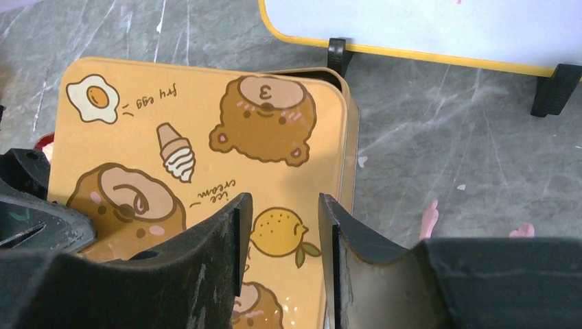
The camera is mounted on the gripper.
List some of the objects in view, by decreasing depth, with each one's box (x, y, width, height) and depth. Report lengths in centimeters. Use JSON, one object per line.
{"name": "pink plastic piece", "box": [419, 200, 20, 40], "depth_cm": 21.7}
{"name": "pink plastic piece", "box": [509, 223, 26, 15], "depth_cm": 20.1}
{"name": "orange cartoon bear box", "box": [49, 58, 310, 271], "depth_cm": 18.3}
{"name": "white board with yellow edge", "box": [259, 0, 323, 76], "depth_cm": 18.2}

